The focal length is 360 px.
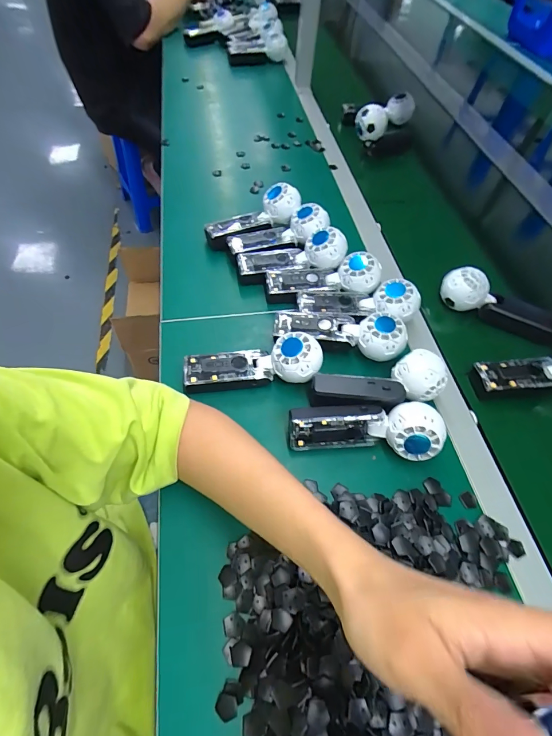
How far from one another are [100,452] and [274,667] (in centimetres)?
23.2

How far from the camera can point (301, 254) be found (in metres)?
0.56

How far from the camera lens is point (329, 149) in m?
0.77

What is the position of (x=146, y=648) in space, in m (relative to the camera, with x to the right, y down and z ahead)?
(-0.163, 0.353, 0.450)

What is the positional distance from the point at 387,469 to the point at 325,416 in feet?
0.33

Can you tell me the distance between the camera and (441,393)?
1.450 ft

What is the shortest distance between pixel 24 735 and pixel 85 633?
0.15 meters

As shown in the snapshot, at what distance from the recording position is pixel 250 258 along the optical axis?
0.55 m

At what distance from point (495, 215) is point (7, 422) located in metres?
1.56

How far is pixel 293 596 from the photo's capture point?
321mm

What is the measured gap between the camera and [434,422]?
383mm

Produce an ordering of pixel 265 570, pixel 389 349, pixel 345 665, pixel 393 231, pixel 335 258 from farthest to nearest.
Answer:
pixel 393 231, pixel 335 258, pixel 389 349, pixel 265 570, pixel 345 665

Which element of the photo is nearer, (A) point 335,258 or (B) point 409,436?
(B) point 409,436

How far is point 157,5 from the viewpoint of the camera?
98.4 centimetres

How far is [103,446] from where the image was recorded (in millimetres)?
281

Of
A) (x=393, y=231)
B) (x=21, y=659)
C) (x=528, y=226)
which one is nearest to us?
(x=21, y=659)

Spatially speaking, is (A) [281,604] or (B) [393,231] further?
(B) [393,231]

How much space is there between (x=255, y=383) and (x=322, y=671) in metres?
0.28

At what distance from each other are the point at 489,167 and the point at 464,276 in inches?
50.50

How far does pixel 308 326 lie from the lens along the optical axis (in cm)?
47.3

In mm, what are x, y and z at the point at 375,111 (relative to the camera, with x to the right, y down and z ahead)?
(195, -502, 700)

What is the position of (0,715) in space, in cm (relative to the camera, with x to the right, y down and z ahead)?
(-15.3, 19.4, 19.9)

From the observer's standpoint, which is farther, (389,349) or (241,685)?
(389,349)
